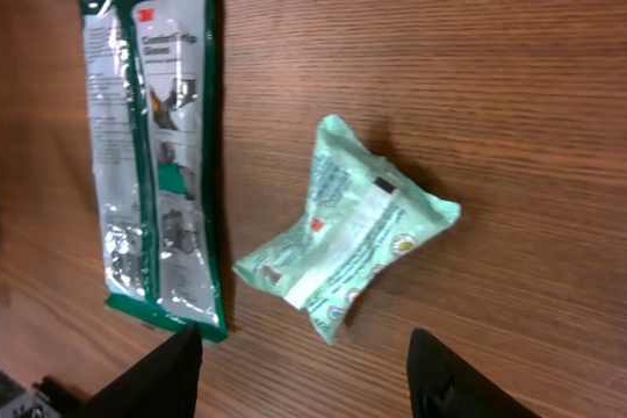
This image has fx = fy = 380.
**Which side of the fingers is the pale green plastic packet on, and how far over? (Unit: mm) Leave out the unit. Count right as positive.**
32

**Approach-axis distance from fingertips to the pale green plastic packet, please. (Unit: mm) Leave out the unit.**
88

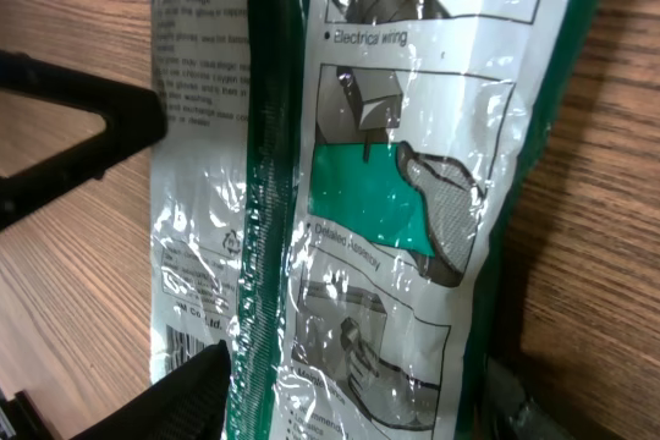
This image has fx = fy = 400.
**Which side of the fingers is the pale green plastic packet on, and how far over? (Unit: mm) Leave out the unit. Use signs: + is right.**
11

**Approach-axis distance from fingertips to the barcode, please. (Unit: mm) Leave out the unit.**
43

